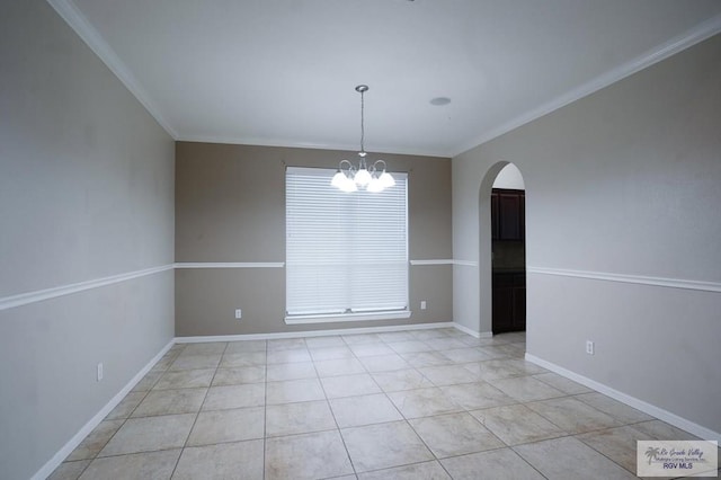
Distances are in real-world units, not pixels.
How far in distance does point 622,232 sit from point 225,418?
353 centimetres

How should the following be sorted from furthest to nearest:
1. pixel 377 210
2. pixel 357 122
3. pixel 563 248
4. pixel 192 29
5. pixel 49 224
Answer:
pixel 377 210 → pixel 357 122 → pixel 563 248 → pixel 192 29 → pixel 49 224

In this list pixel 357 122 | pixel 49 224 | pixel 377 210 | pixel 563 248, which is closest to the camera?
pixel 49 224

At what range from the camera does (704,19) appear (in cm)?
229

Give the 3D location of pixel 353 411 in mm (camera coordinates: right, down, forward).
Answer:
(-58, 1370, 2818)

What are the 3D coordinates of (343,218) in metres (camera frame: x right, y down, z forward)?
(-0.26, -0.32, 5.18)

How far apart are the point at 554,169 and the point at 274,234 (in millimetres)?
3522

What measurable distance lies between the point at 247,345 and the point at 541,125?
4.38 metres

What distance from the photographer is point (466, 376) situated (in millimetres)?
3551

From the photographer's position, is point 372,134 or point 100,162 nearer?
point 100,162

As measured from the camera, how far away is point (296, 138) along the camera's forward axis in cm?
482

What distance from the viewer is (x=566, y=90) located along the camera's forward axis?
3.33 metres

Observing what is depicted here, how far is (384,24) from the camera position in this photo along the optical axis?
233 centimetres

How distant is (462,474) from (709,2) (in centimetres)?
319

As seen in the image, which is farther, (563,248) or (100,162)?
(563,248)

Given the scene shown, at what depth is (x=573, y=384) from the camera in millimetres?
3332

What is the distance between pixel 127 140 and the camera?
123 inches

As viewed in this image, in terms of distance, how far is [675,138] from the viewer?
2.57 meters

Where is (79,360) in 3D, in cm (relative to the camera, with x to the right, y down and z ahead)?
(-185, 79, 233)

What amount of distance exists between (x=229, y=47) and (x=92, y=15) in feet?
2.67

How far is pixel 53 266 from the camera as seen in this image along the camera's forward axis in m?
2.06

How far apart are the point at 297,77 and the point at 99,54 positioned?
1.44 metres

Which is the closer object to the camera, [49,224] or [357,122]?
[49,224]
